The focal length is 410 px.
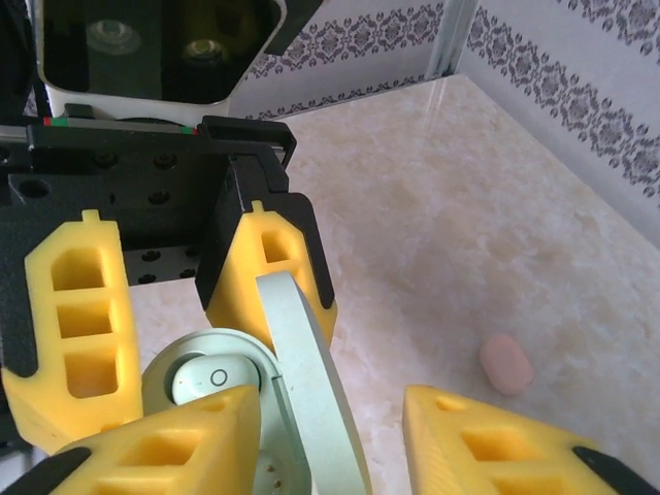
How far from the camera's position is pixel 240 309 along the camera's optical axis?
12.5cm

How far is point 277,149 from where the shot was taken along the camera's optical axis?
154 mm

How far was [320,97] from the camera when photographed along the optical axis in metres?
0.736

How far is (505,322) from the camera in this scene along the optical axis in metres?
0.461

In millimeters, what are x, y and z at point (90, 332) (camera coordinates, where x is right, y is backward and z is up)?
(-58, -97, -20)

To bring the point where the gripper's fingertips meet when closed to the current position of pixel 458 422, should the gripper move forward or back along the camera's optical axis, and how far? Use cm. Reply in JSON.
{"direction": "back", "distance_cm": 2.1}

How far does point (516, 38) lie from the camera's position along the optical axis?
2.114ft

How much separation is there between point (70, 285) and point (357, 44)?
69.9 cm

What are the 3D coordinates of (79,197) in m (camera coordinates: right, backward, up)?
(-0.063, -0.102, 0.014)

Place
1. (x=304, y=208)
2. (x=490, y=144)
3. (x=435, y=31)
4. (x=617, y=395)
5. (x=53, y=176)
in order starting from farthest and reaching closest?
(x=435, y=31) > (x=490, y=144) > (x=617, y=395) > (x=304, y=208) > (x=53, y=176)

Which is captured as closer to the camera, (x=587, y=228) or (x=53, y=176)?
(x=53, y=176)

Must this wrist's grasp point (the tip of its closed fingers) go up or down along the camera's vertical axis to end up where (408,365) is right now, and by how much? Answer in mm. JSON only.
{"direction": "down", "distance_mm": 84}

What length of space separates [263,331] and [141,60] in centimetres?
8.2

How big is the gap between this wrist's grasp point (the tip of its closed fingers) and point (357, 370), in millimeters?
340

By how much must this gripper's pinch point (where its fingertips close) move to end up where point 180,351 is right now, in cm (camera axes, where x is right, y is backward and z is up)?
(-4.0, -1.3, 0.9)

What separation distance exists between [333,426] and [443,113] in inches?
26.71

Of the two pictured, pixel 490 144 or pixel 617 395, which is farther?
pixel 490 144

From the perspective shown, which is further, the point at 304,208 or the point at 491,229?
the point at 491,229

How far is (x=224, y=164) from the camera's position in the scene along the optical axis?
5.14 inches

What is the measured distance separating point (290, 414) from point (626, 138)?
2.069 ft

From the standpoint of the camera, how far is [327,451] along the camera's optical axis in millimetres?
84

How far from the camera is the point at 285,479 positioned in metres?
0.095

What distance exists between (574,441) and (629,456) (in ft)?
1.436

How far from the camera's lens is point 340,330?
1.462 ft

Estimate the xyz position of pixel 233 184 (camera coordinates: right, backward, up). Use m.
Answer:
(-0.030, -0.127, 0.021)

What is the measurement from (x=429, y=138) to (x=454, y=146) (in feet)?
0.133

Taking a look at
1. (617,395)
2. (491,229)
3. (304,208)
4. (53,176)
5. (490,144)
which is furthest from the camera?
(490,144)
